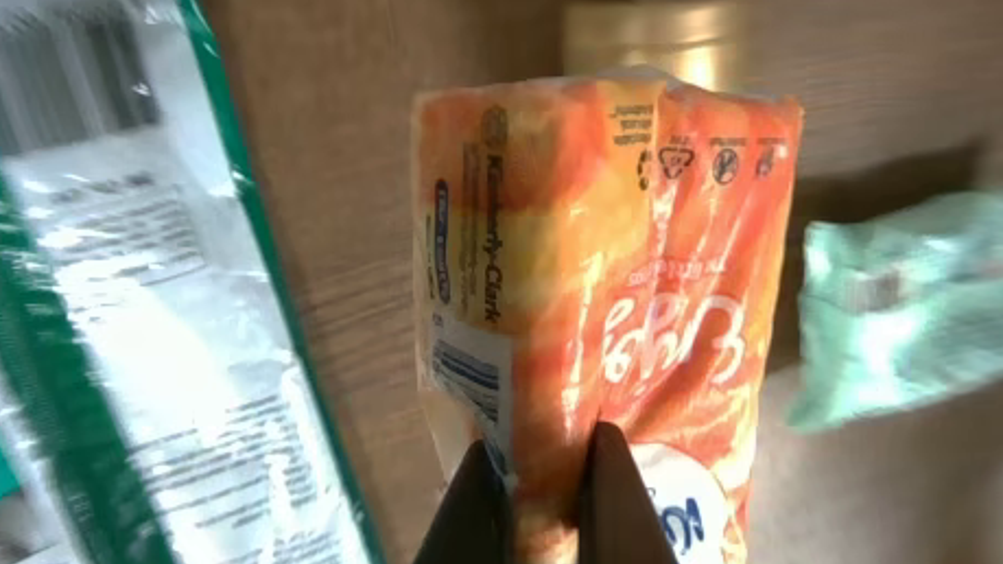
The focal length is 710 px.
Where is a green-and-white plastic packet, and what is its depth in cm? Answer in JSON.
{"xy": [936, 302], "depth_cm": 23.5}
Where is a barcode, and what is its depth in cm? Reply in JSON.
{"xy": [49, 62], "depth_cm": 16.4}
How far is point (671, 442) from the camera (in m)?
0.102
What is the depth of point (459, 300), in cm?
8.1
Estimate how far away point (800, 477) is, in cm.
28.5
